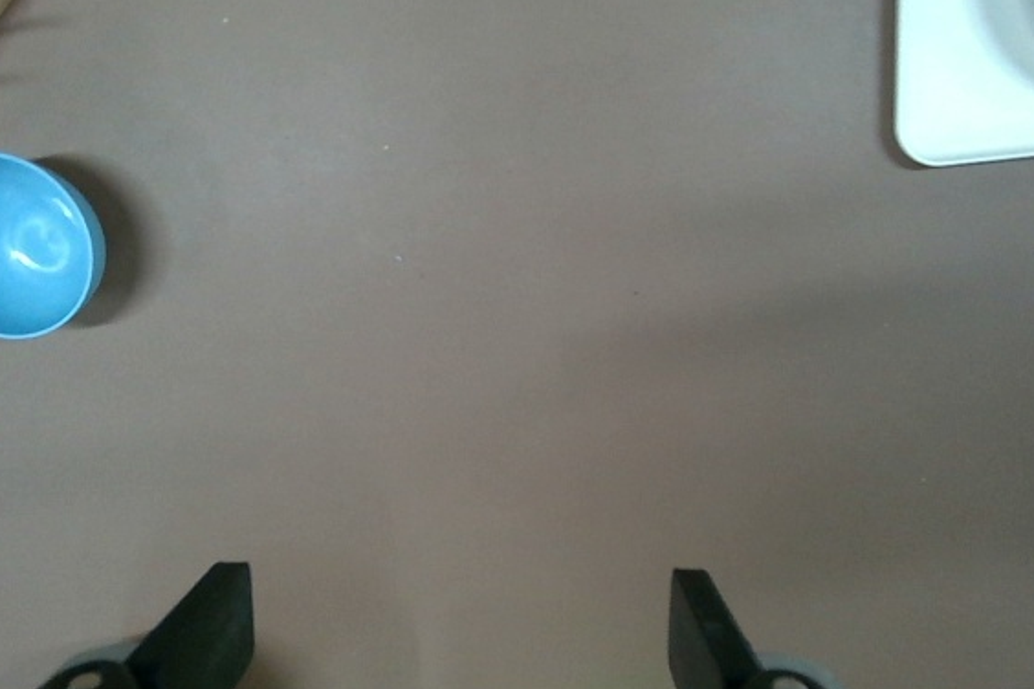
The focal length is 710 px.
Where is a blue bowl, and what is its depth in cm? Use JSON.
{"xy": [2, 244], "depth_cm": 54.7}
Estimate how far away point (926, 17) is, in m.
0.52
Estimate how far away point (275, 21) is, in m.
0.53
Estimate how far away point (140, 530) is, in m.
0.62
